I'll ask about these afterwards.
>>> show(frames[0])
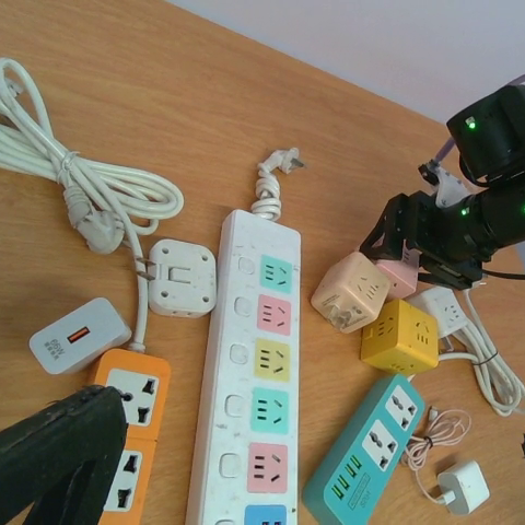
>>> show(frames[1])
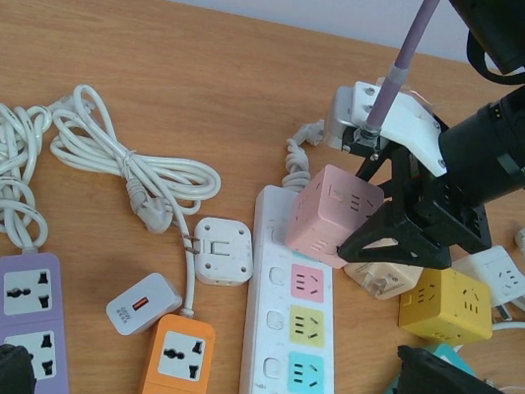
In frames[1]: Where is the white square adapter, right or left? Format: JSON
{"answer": "left"}
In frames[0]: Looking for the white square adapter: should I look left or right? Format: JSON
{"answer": "left"}
